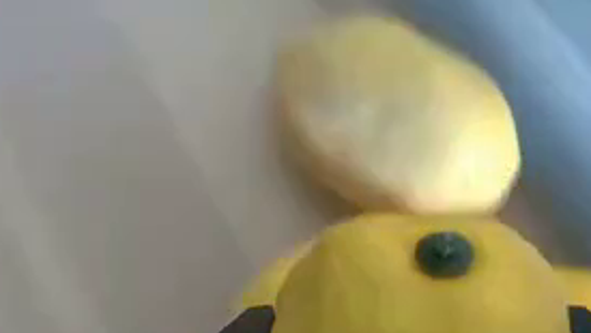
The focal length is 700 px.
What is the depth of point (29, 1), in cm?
23.7
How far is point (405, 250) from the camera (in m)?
0.10
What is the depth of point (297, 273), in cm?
10.1
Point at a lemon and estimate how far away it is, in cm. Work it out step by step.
Location: (400, 127)
Edge pixels: (282, 113), (510, 113)
Span in pixels = 510 - 282 = 228 px
Real span: about 6.6 cm
Depth = focal length * real span / span in pixels = 700 * 6.6 / 228 = 20.3 cm
